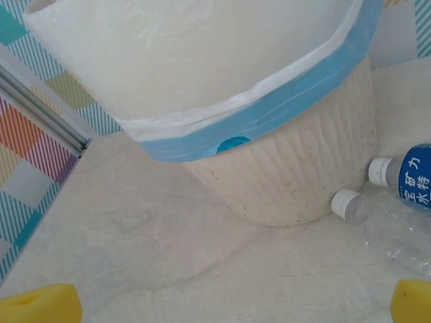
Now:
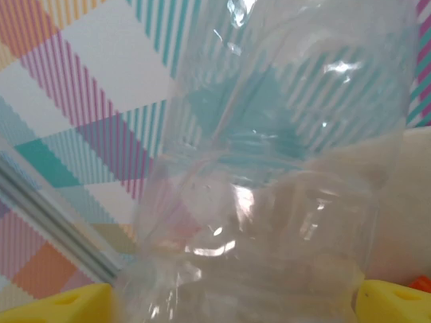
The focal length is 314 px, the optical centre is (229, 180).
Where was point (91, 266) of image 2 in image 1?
[54, 130]
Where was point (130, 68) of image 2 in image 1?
out of view
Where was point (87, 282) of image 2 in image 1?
[54, 145]
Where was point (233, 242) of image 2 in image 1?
out of view
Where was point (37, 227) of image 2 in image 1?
out of view
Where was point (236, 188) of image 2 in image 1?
out of view
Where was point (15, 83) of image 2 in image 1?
out of view
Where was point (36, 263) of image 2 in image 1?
[6, 122]
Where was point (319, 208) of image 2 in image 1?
out of view
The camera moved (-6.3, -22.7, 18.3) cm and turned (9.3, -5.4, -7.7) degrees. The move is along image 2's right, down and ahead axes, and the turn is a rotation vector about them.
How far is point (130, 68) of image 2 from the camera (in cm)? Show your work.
In image 1: out of view, so can't triangulate
Depth by eye ≈ 27.5 cm
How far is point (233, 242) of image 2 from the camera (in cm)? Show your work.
In image 1: out of view, so can't triangulate
Depth by eye ≈ 18.8 cm
